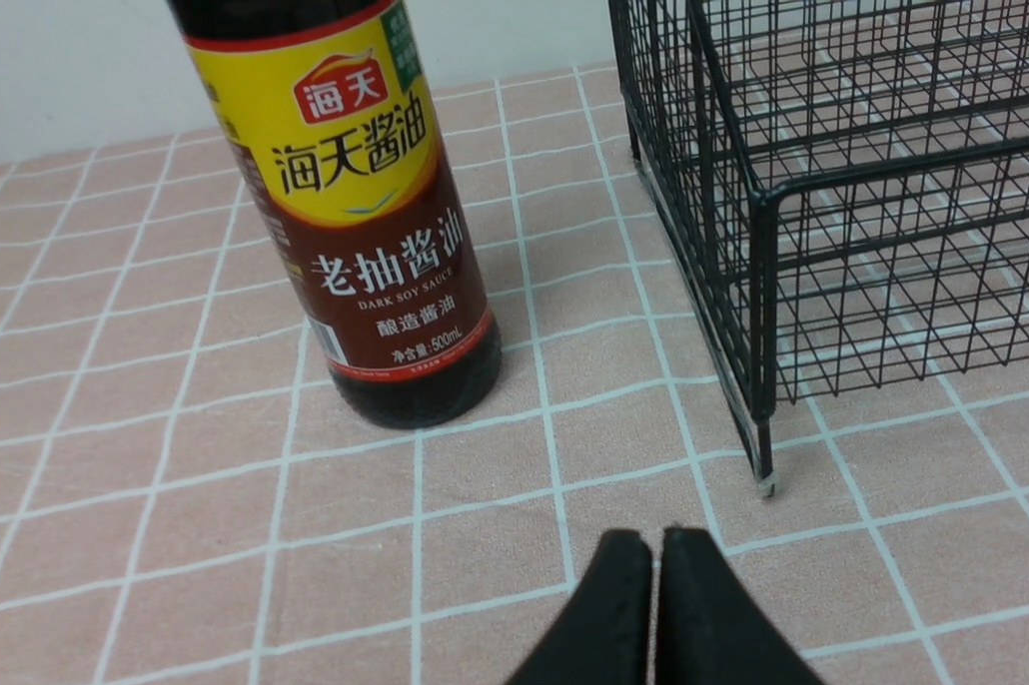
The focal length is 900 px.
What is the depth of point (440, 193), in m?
0.298
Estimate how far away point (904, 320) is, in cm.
36.7
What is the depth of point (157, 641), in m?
0.284
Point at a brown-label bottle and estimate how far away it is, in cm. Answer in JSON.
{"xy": [310, 71], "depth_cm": 24.7}
